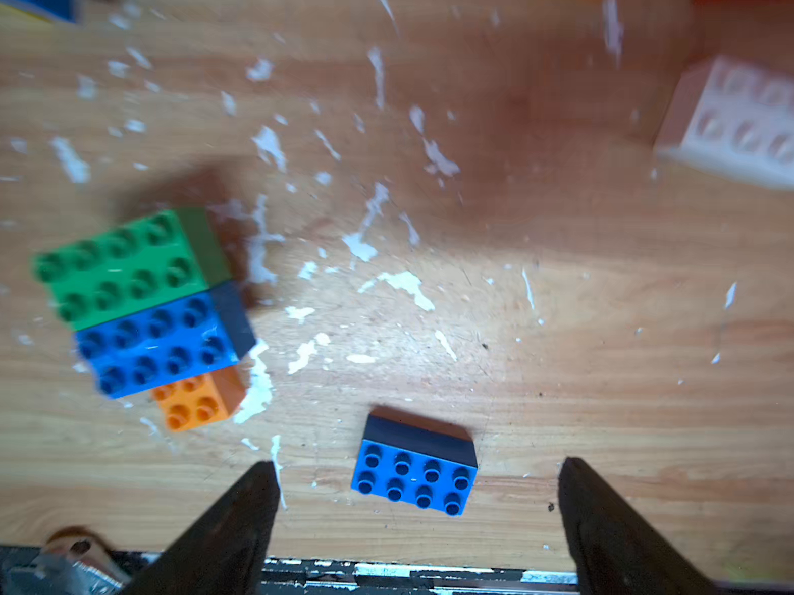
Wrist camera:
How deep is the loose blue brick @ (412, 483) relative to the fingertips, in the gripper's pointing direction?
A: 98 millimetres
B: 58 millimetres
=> B
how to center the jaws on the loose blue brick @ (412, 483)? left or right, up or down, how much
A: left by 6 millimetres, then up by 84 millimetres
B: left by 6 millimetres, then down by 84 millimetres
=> B
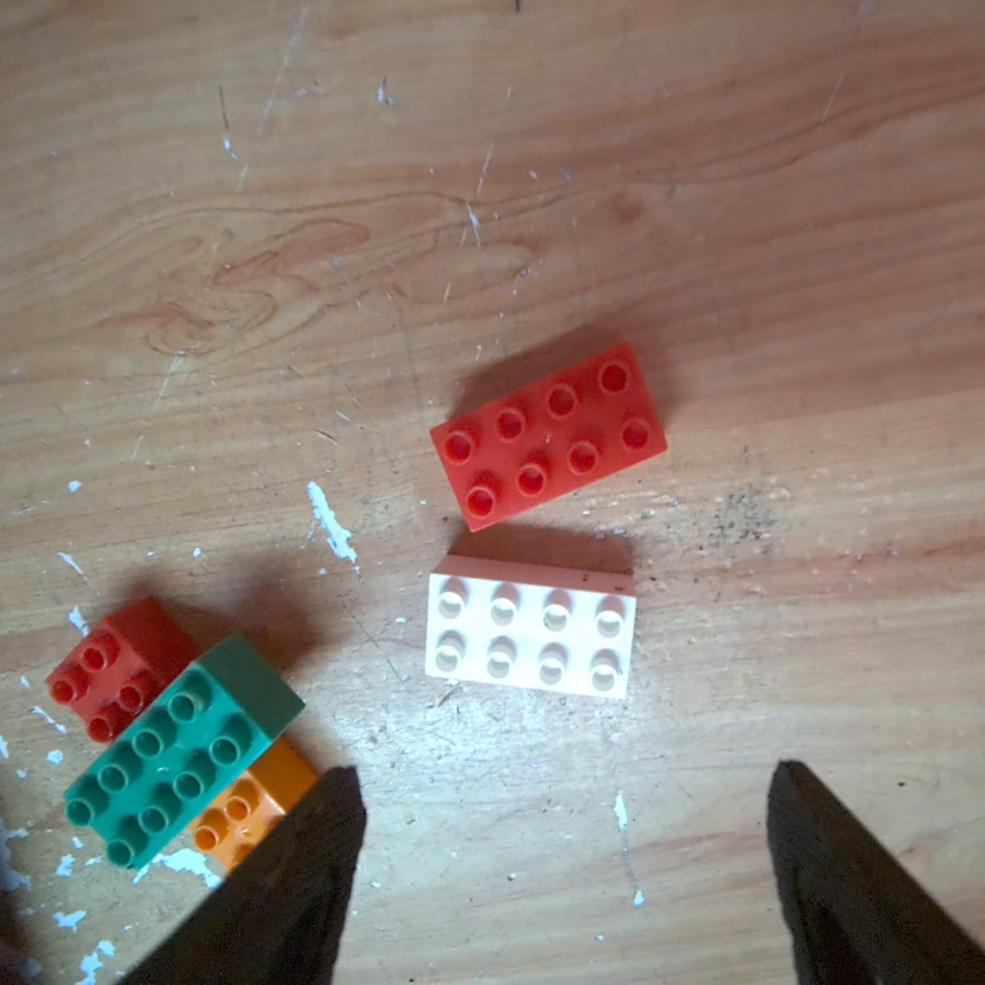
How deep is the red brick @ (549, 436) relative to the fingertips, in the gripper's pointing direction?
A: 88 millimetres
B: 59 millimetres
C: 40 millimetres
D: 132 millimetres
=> A
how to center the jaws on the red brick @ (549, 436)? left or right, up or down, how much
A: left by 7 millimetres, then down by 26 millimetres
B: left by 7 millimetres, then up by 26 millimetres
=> B
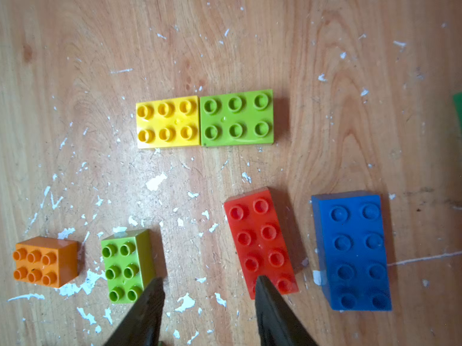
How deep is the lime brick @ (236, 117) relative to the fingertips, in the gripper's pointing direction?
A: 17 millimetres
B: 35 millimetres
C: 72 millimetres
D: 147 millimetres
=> C
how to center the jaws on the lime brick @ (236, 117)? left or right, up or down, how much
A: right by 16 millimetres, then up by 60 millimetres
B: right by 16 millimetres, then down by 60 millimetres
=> A
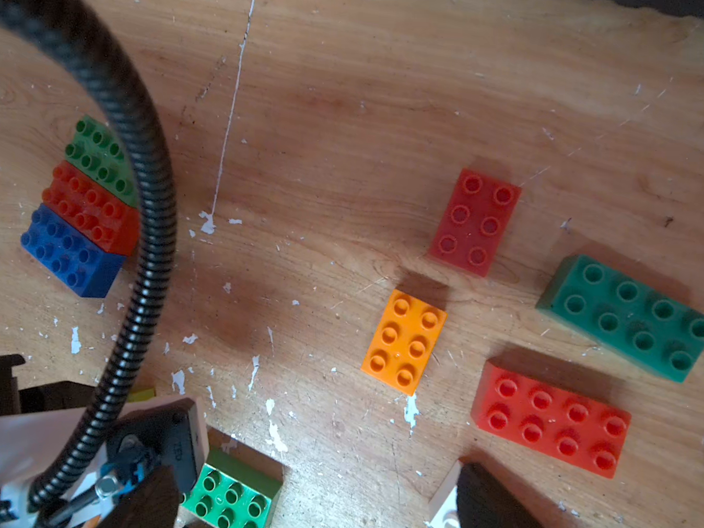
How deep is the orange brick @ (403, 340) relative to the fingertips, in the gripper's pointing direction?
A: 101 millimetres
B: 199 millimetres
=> A
